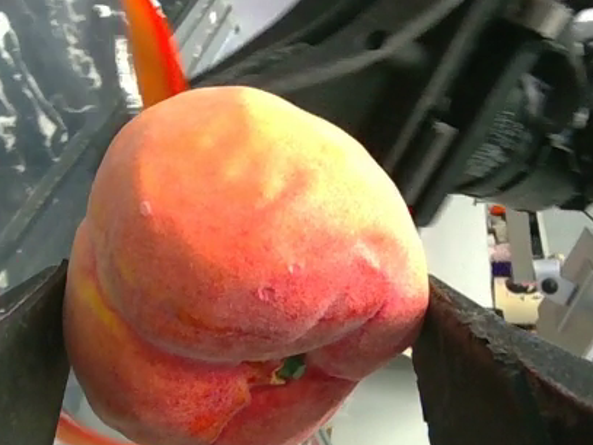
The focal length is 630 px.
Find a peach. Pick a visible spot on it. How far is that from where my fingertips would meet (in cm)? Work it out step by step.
Where the fingertips would meet: at (241, 278), depth ≈ 14.9 cm
Peach: at (245, 301), depth ≈ 9.8 cm
Forward = object depth − fingertip depth = 9.8 − 14.9 = -5.1 cm
Right of the fingertips ≈ 0.1 cm
Down from the fingertips ≈ -0.3 cm
Straight-line distance = √(forward² + right² + down²) = √((-5.1)² + 0.1² + (-0.3)²) = 5.1 cm
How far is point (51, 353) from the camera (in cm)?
12.1
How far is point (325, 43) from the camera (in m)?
0.184
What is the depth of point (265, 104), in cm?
11.7
